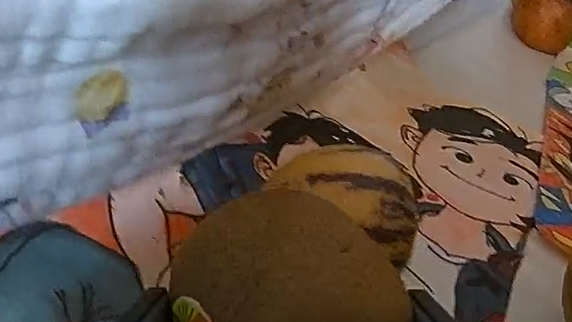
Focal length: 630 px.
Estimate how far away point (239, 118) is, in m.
0.203
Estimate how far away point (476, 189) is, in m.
0.298
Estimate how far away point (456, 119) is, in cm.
36.1
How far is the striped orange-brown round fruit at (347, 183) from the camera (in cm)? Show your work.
True size ≈ 4.1 cm
Edge pixels: (301, 155), (416, 226)
Size in pixels = sqrt((416 - 301)^2 + (226 - 155)^2) = 135 px
Distance from the camera = focal length * true size / size in pixels = 630 * 4.1 / 135 = 19.1 cm
